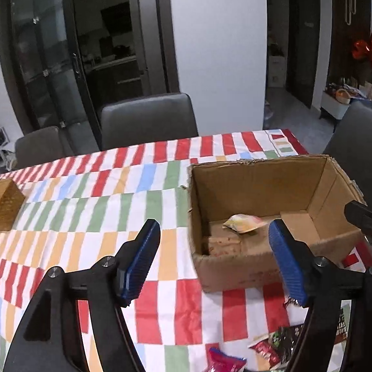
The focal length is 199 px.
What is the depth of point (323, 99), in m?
2.10
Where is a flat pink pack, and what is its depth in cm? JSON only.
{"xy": [225, 244], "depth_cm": 33.0}
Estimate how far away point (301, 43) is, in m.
2.40
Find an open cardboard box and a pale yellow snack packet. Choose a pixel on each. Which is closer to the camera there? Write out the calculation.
Open cardboard box: pixel (323, 184), depth ~ 31.3 cm
Pale yellow snack packet: pixel (244, 223), depth ~ 34.4 cm
Compare the depths: 31.3 < 34.4
Closer: open cardboard box
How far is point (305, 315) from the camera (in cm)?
23.1
